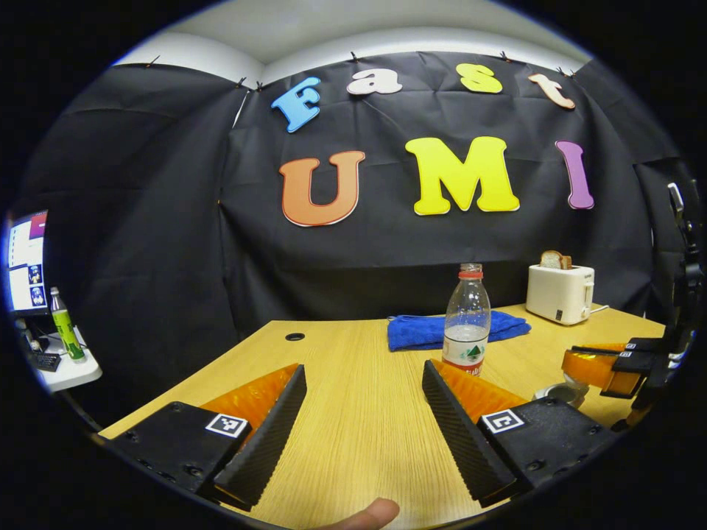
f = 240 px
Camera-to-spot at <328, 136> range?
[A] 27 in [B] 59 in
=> [A]
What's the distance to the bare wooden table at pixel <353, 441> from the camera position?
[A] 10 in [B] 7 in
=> [B]
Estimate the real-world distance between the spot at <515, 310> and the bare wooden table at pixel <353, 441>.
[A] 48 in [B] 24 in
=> [B]
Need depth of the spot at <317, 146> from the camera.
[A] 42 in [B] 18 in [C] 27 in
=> [C]
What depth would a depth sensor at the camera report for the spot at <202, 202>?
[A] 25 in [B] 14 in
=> [A]
